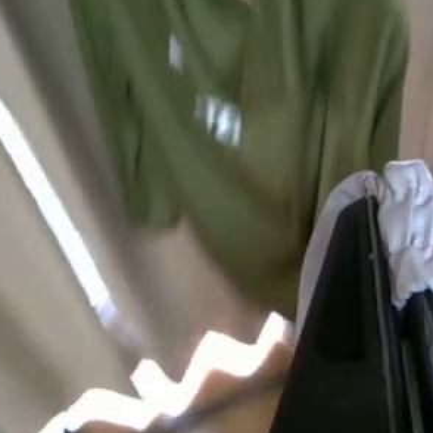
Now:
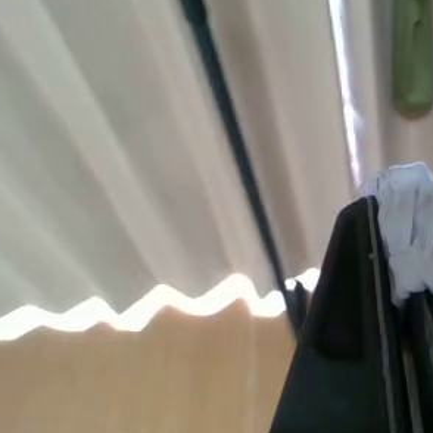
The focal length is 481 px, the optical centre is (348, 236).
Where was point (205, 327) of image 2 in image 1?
out of view
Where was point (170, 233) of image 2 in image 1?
out of view
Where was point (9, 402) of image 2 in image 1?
out of view
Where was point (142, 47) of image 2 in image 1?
out of view
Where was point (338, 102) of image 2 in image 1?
[55, 238]
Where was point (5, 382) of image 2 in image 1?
out of view
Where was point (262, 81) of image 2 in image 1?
out of view
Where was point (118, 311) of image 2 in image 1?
out of view
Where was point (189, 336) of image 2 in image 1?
out of view
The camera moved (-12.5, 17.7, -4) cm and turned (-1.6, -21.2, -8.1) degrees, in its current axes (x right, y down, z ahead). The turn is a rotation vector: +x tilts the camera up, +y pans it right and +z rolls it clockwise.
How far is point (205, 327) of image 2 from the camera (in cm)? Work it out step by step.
Same point in image 1: out of view, so can't triangulate
Depth by eye ≈ 119.9 cm
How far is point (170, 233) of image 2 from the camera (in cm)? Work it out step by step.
Same point in image 1: out of view, so can't triangulate
Depth by eye ≈ 102.5 cm
